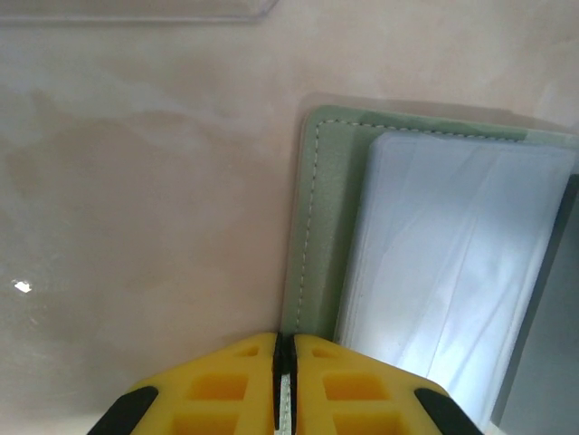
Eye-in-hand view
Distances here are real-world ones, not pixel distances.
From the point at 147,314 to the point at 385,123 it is 7 centimeters.
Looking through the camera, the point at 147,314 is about 8 centimeters away.
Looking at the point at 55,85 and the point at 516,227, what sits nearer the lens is the point at 55,85.
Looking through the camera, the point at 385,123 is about 8 centimeters away.
